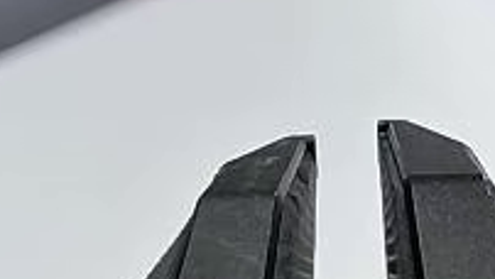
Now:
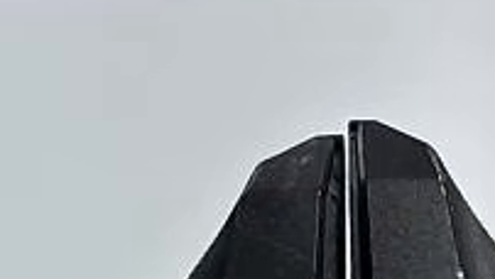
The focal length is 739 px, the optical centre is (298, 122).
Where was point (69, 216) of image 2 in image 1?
out of view
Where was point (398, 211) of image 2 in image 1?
on the gripper
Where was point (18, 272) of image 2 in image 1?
out of view
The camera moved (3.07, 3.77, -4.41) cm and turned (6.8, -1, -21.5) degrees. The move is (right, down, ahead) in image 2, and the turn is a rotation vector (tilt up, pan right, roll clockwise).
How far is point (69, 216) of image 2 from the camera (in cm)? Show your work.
In image 1: out of view, so can't triangulate
Estimated depth ≈ 28.7 cm
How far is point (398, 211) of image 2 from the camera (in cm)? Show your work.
In image 1: it moves with the camera, so can't triangulate
Estimated depth ≈ 7.4 cm
